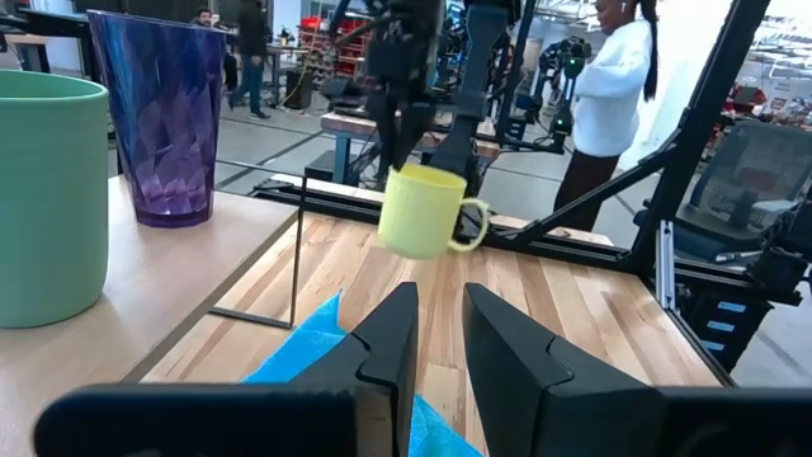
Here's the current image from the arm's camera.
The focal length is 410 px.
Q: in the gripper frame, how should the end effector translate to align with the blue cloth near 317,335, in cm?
left: 9.3 centimeters and down: 15.9 centimeters

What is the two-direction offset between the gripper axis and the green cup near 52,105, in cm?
left: 16.5 centimeters and up: 4.7 centimeters

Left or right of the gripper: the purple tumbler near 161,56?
left

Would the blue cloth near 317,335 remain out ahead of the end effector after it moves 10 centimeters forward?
yes

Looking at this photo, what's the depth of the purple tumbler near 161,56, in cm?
28.2 centimeters

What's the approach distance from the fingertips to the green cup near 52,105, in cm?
8.7 centimeters

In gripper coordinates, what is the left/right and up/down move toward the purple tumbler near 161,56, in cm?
left: 18.2 centimeters and up: 7.4 centimeters

